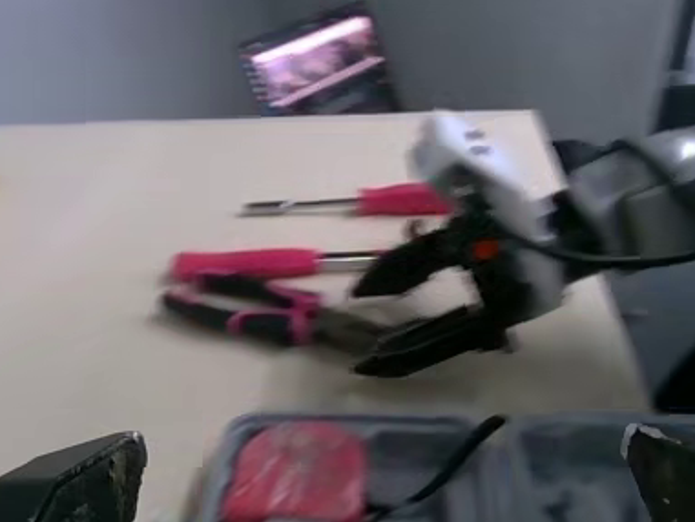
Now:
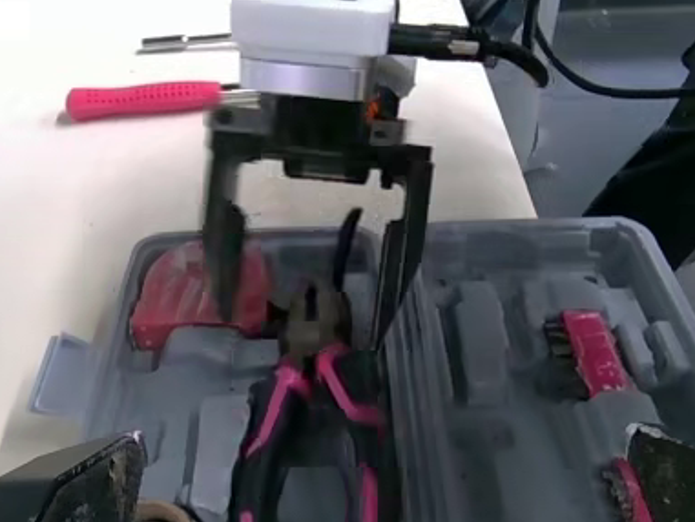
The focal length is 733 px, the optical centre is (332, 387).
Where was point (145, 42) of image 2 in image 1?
[248, 207]
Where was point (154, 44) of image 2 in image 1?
[257, 208]
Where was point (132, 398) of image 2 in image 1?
out of view
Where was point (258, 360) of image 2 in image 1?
out of view
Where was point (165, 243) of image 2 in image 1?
[261, 421]
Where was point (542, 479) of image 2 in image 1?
out of view
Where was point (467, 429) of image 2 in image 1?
out of view
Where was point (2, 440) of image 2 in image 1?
out of view
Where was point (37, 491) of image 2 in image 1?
on the gripper
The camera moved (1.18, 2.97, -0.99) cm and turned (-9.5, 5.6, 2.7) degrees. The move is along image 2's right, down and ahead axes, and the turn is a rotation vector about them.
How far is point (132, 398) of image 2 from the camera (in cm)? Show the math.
In image 1: out of view, so can't triangulate
Estimated depth ~ 27.8 cm
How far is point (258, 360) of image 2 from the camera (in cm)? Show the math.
In image 1: out of view, so can't triangulate
Estimated depth ~ 29.2 cm
